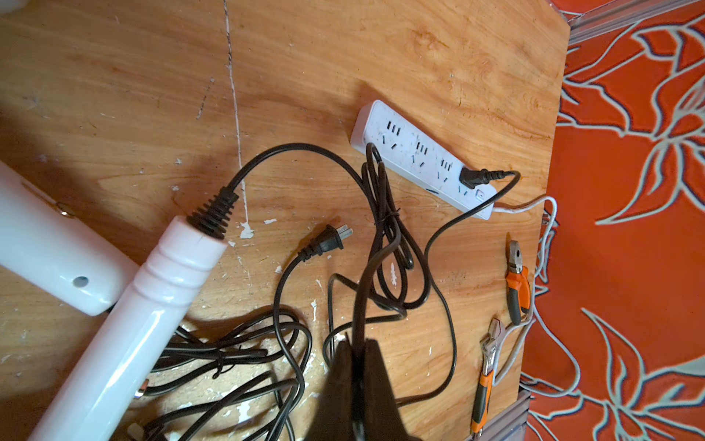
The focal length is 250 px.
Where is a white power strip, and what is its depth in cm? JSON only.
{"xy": [415, 157], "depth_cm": 26.1}
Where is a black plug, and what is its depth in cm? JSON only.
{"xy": [329, 241], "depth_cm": 22.5}
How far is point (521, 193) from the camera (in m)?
0.44
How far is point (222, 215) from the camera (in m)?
0.15
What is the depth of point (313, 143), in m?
0.23
